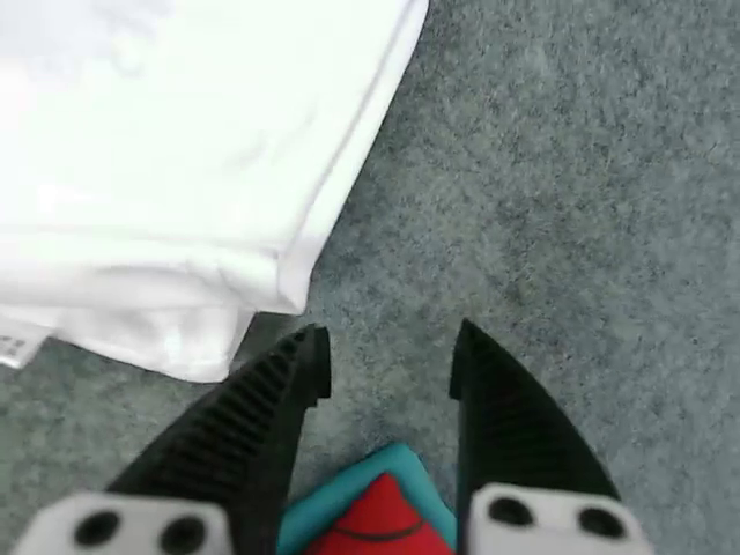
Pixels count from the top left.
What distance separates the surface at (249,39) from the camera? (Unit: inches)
6.2 inches
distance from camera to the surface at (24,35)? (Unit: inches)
5.7 inches
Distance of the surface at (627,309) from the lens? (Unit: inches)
9.2 inches
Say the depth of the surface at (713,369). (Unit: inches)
10.3 inches
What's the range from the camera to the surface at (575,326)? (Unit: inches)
9.0 inches
